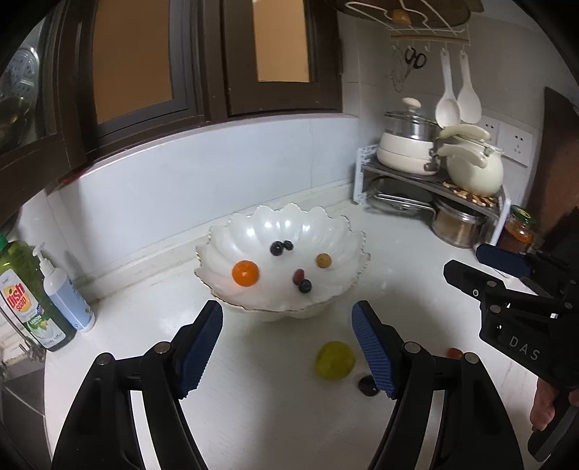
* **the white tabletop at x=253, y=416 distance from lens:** 19.6 centimetres
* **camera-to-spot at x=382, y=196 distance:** 48.9 centimetres
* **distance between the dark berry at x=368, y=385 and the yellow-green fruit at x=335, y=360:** 5.3 centimetres
